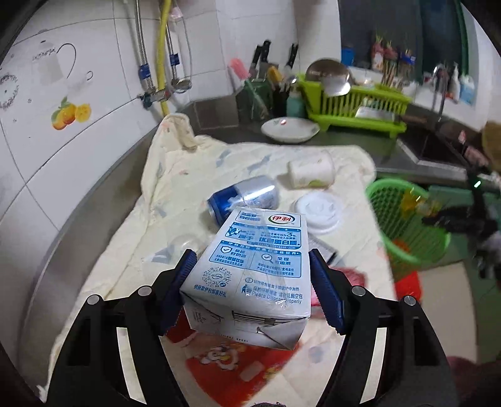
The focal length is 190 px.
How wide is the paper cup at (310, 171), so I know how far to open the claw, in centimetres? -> Approximately 6.0 cm.
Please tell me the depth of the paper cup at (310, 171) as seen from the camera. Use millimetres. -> It's about 347 mm away.
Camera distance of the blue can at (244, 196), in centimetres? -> About 29.3 cm from the camera.
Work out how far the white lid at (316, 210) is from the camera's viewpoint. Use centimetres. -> It's roughly 31.3 cm from the lens.
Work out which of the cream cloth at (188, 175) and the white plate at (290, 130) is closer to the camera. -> The cream cloth, by the look of it.
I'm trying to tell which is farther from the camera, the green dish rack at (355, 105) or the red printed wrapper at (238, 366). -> The green dish rack is the farther one.
